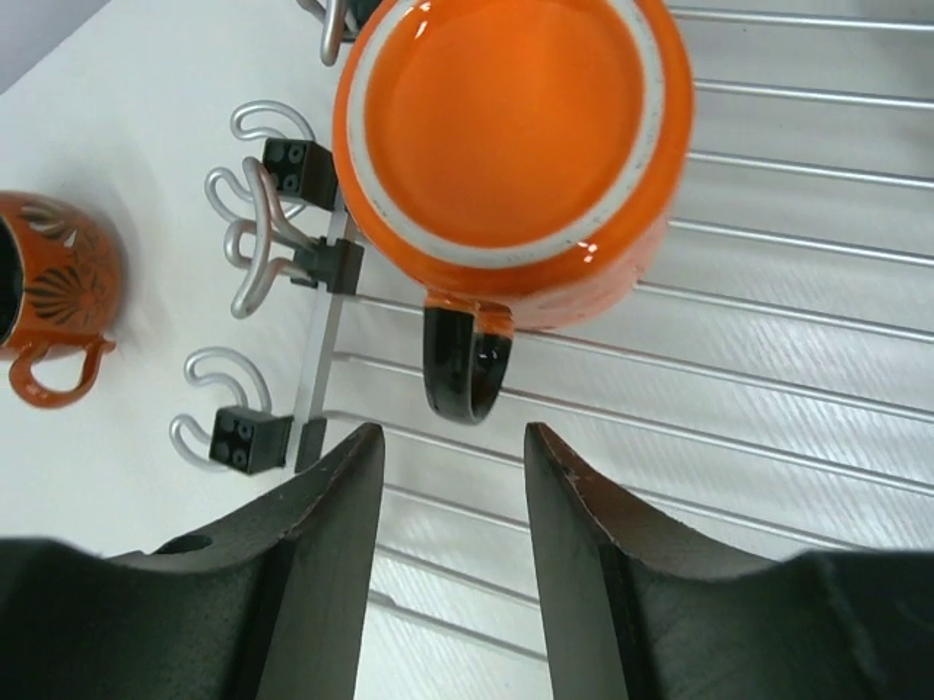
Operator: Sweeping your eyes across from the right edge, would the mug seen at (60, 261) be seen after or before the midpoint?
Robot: After
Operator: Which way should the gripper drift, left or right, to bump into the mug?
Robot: Left
